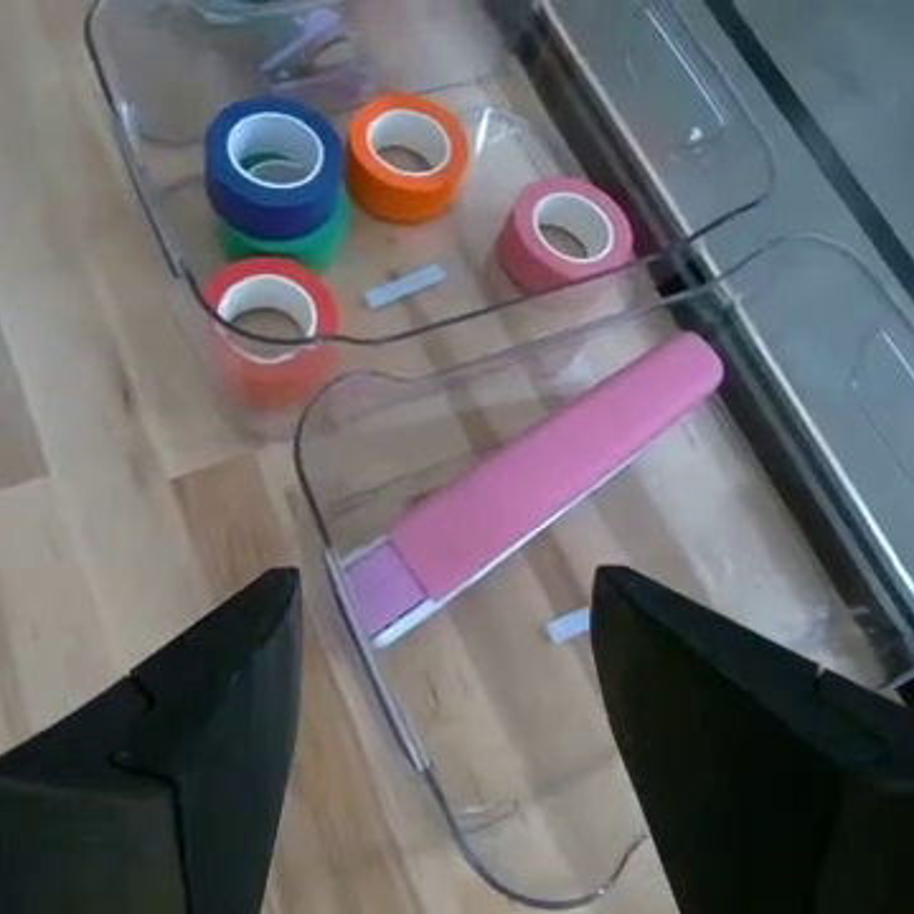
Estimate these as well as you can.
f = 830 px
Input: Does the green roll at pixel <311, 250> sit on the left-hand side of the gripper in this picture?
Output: yes
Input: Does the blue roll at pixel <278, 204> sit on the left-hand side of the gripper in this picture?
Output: yes
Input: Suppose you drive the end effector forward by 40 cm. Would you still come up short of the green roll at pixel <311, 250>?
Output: no
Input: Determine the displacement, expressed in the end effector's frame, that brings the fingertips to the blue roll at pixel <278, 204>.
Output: 5.3 cm to the left / 3.3 cm up / 27.6 cm forward
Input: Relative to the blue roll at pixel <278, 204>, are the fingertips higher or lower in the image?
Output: lower
